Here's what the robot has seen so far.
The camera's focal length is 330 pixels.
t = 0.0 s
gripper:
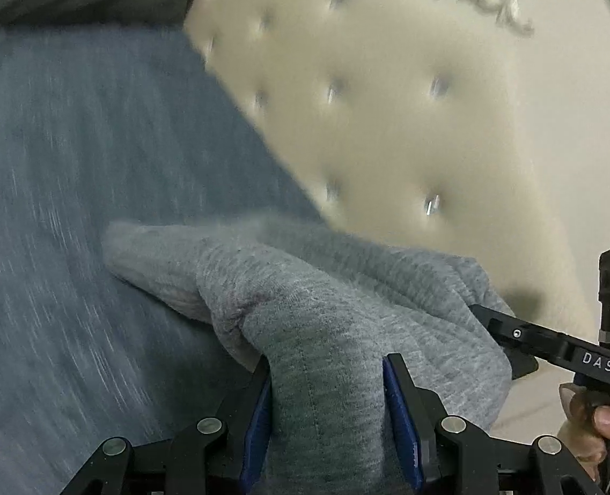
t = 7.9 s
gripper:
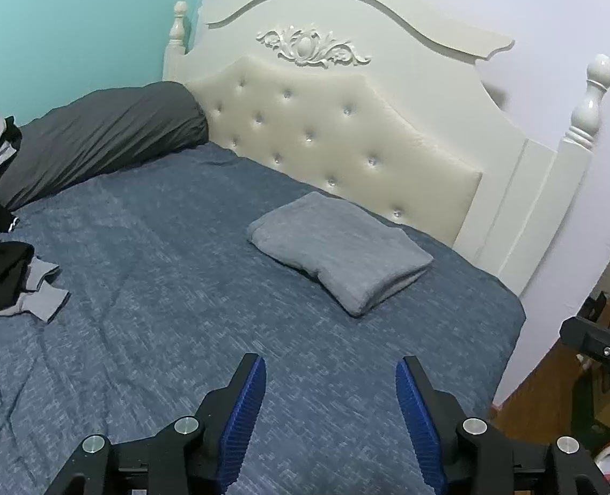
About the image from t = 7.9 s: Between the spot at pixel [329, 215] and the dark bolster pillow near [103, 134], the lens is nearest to the spot at pixel [329, 215].
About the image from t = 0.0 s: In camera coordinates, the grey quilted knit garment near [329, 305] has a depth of 10.9 cm.
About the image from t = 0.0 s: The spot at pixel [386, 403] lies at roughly 8.8 cm from the camera.
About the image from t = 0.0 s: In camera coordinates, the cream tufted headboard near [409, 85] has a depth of 34.2 cm.
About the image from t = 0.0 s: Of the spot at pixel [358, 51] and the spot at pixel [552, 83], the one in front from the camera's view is the spot at pixel [552, 83].
